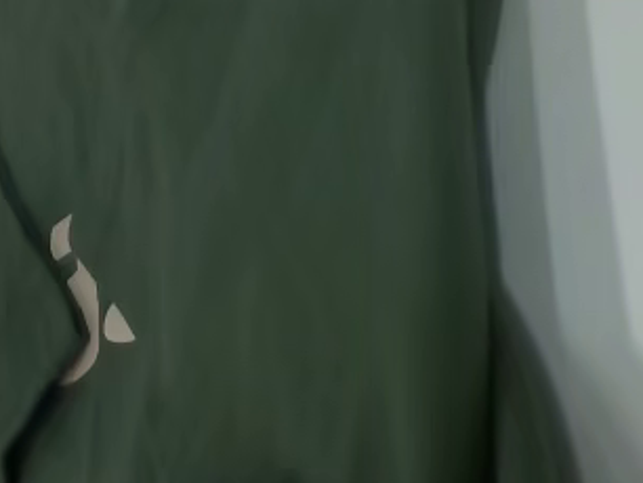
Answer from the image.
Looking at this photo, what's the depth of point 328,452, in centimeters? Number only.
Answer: 27.5
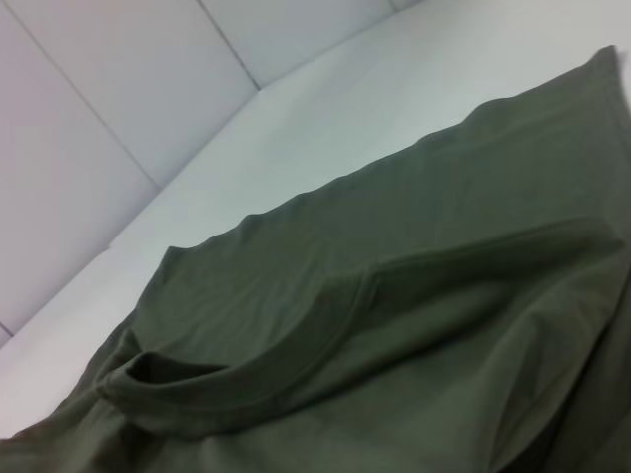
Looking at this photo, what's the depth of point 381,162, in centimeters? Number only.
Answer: 58.7
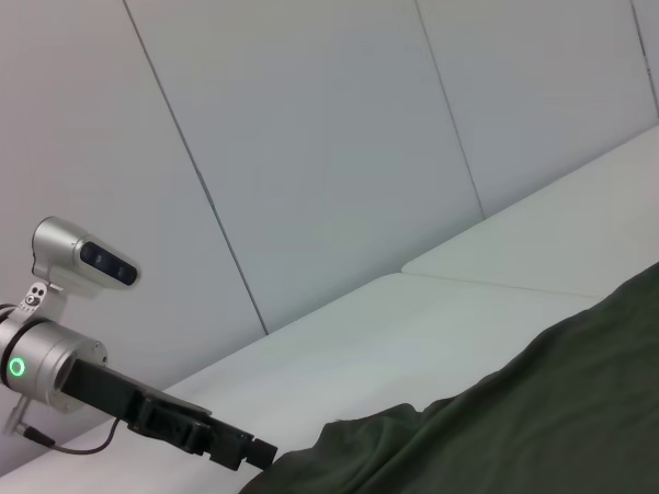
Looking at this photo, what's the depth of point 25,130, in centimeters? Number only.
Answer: 77.1
